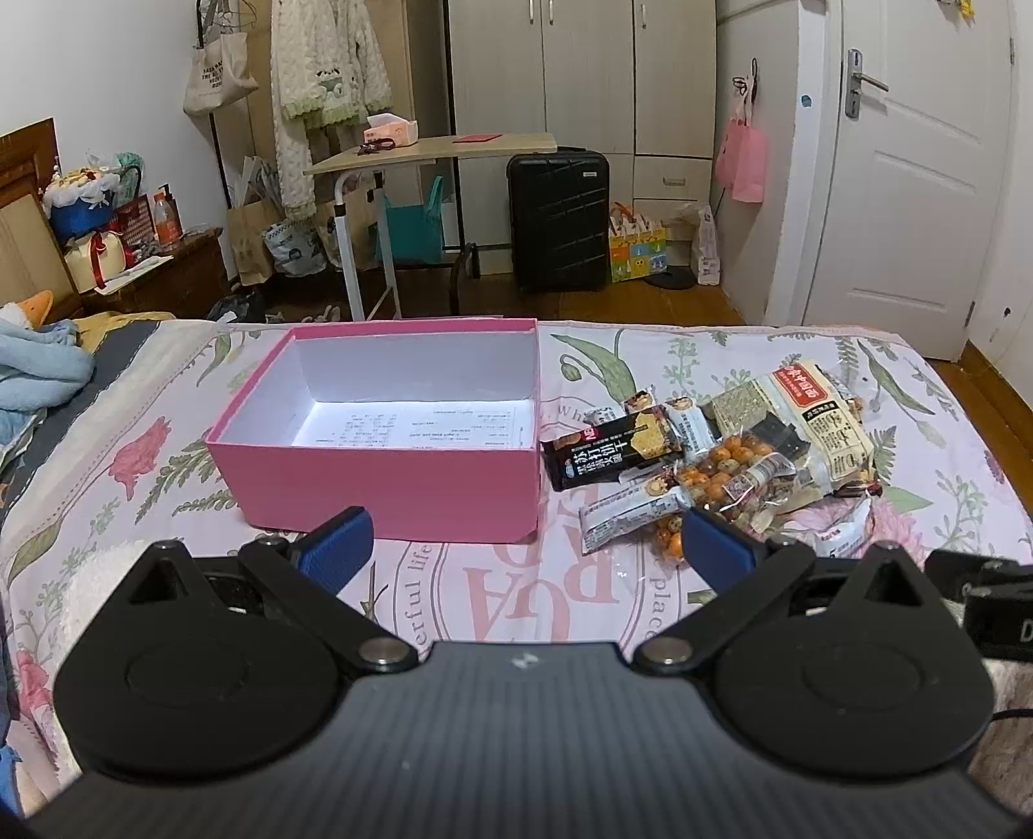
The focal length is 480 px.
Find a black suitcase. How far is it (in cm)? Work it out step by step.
Pixel: (559, 220)
Opposite edges: (510, 222), (609, 217)
Apparent size = sqrt((609 - 510)^2 + (222 - 217)^2) = 99 px
Physical size ≈ 36.2 cm
Depth = focal length * physical size / apparent size = 480 * 36.2 / 99 = 175.5 cm
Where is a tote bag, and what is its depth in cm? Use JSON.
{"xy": [220, 71], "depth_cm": 120.9}
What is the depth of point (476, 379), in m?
0.548
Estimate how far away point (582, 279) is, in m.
1.825
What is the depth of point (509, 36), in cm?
140.6
